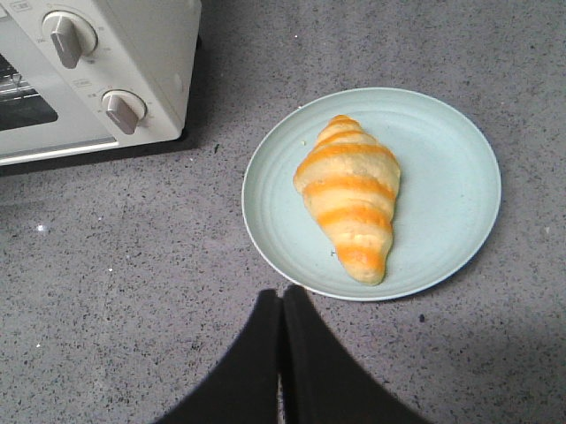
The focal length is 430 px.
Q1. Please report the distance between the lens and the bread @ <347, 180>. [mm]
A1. 323 millimetres

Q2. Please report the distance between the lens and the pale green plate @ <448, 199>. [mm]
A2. 345 millimetres

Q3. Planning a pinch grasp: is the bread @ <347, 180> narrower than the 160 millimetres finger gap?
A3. yes

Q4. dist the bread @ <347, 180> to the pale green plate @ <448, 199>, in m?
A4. 0.087 metres

